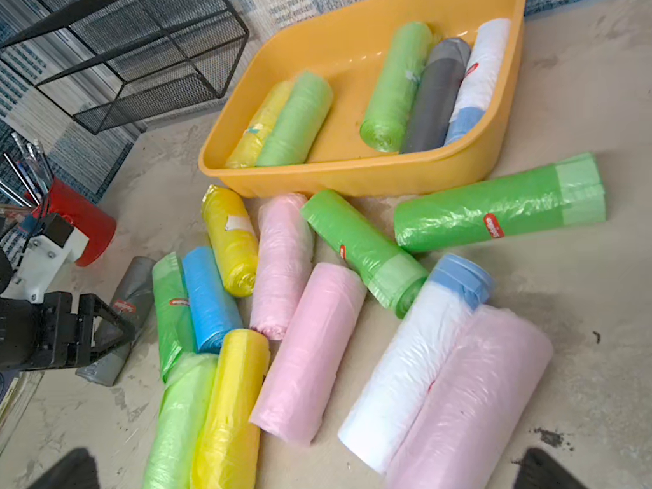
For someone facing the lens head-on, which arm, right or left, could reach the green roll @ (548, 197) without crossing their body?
left
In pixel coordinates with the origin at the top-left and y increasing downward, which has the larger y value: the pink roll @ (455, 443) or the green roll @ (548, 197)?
the pink roll
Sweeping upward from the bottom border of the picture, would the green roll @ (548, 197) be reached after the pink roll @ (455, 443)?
yes
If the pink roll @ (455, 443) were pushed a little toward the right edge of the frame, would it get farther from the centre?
yes
